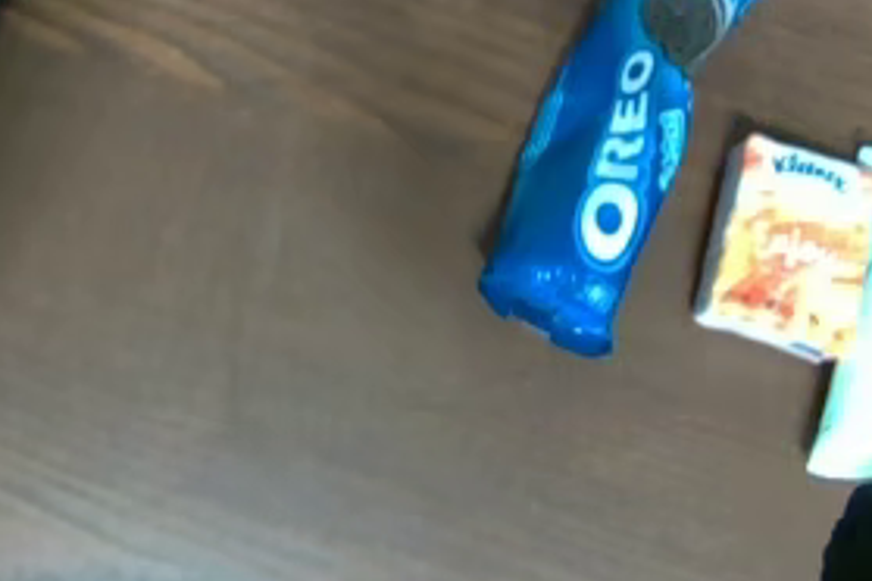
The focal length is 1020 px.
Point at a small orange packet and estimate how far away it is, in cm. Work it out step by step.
Location: (801, 198)
Edges: (768, 343), (815, 155)
Span in the image = sqrt((815 - 768)^2 + (343 - 155)^2) = 194 px
Real span: about 7.1 cm
Distance from the camera = focal length * real span / span in the image = 1020 * 7.1 / 194 = 37.3 cm
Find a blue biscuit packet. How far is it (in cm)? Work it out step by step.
Location: (604, 145)
Edges: (553, 87), (684, 146)
Span in the image = sqrt((684 - 553)^2 + (146 - 87)^2) = 144 px
Real span: about 5.6 cm
Distance from the camera = focal length * real span / span in the image = 1020 * 5.6 / 144 = 39.7 cm
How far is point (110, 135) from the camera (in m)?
0.412
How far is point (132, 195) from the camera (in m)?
0.406
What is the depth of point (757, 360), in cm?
39.0
